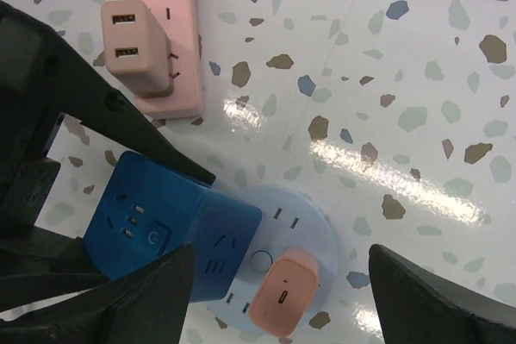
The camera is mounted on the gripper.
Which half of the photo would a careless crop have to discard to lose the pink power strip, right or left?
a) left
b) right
a
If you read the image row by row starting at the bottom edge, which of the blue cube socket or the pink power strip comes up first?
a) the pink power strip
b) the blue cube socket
b
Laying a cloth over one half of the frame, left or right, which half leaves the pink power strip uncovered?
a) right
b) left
a
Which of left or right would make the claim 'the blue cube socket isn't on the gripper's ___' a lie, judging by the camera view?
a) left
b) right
a
